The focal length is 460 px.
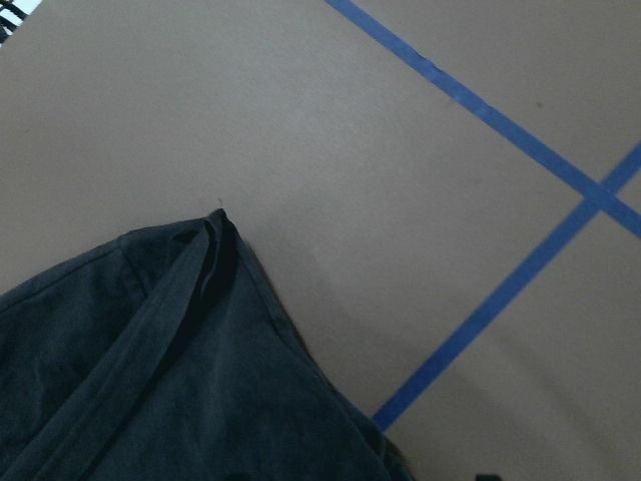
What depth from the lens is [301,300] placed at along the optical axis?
0.891 feet

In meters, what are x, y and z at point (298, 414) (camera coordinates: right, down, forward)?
(-0.012, 0.089, 0.235)

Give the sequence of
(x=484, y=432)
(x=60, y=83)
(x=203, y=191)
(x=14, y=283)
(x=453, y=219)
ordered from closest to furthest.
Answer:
(x=484, y=432)
(x=453, y=219)
(x=203, y=191)
(x=14, y=283)
(x=60, y=83)

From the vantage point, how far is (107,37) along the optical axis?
0.34m

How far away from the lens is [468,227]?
25.6cm

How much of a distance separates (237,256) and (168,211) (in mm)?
61

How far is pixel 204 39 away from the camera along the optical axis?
323 mm

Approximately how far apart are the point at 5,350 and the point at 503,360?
315 mm

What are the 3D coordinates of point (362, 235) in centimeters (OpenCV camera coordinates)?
(2.3, -0.2, 27.0)

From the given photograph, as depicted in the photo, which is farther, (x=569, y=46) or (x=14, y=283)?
(x=14, y=283)

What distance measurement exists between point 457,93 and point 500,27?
0.05 m

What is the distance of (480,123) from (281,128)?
0.394ft

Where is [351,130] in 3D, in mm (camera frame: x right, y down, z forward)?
(18, -66, 284)

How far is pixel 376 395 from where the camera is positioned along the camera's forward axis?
252 millimetres

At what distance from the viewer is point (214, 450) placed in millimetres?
249

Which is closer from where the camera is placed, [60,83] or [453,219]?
[453,219]

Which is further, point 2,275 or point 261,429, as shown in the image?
point 2,275

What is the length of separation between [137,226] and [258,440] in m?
0.16

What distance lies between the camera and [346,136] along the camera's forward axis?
28.4cm

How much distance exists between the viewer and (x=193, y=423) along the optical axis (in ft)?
0.84

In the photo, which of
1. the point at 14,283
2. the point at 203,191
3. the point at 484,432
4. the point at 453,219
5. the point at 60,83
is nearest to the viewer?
the point at 484,432

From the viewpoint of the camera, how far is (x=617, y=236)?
0.779 ft

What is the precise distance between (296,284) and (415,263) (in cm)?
7.0
